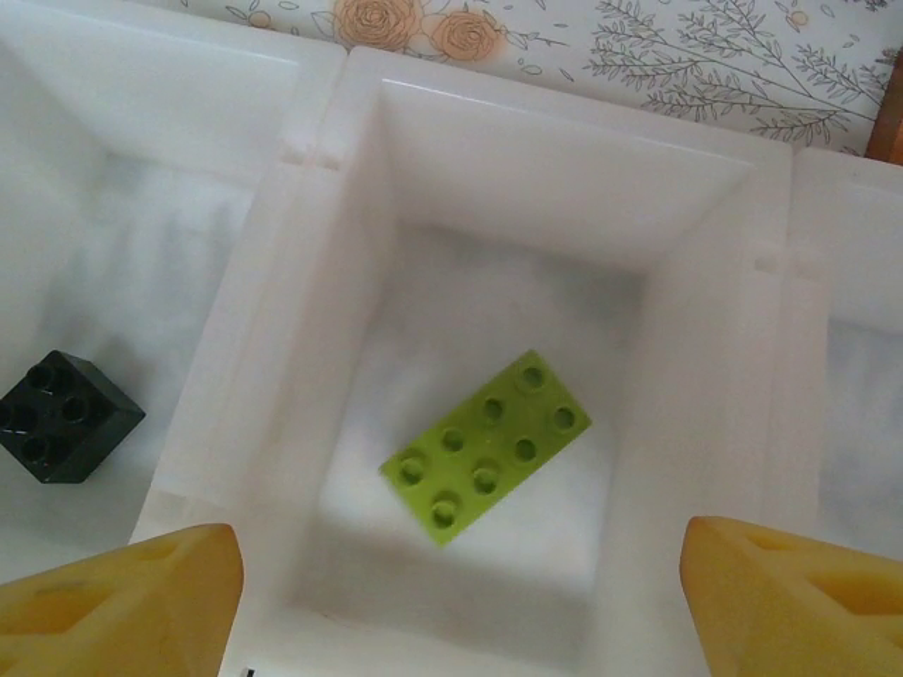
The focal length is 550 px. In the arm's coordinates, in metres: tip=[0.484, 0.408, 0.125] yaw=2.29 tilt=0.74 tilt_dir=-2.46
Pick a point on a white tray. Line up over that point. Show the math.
White tray: at (565, 127)
Going straight down, the gripper lands at: (453, 530)
Offset right in the picture: about 0.032 m
Offset up in the picture: about 0.108 m
Picture right, in the arm's axes = (cos(yaw), sin(yaw)) = (cos(2.29), sin(2.29)) = (-0.659, 0.752)
Picture up, in the arm's axes = (-sin(yaw), cos(yaw)) = (-0.752, -0.659)
Move = offset right * picture right + offset up * picture up = 0.032 * (-0.659, 0.752) + 0.108 * (-0.752, -0.659) = (-0.102, -0.047) m
Target = tip + move = (0.484, 0.408) + (-0.102, -0.047) = (0.382, 0.361) m
Distance to move = sqrt((-0.102)^2 + (-0.047)^2) = 0.112 m
Already lined up (within 0.02 m)? 0.112 >= 0.02, so no
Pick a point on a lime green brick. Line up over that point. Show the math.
Lime green brick: at (487, 446)
Going straight down, the gripper lands at: (453, 530)
Offset right in the picture: about 0.011 m
Offset up in the picture: about 0.025 m
Picture right, in the arm's axes = (cos(yaw), sin(yaw)) = (cos(2.29), sin(2.29)) = (-0.659, 0.752)
Picture up, in the arm's axes = (-sin(yaw), cos(yaw)) = (-0.752, -0.659)
Move = offset right * picture right + offset up * picture up = 0.011 * (-0.659, 0.752) + 0.025 * (-0.752, -0.659) = (-0.026, -0.008) m
Target = tip + move = (0.484, 0.408) + (-0.026, -0.008) = (0.458, 0.400) m
Distance to move = sqrt((-0.026)^2 + (-0.008)^2) = 0.027 m
Already lined up (within 0.02 m)? 0.027 >= 0.02, so no
